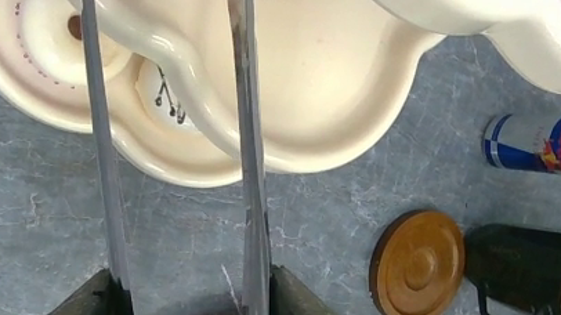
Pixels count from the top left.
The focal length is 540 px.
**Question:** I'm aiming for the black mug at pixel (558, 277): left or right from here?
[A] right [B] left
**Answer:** A

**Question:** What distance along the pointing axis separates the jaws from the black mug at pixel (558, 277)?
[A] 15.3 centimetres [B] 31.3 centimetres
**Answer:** A

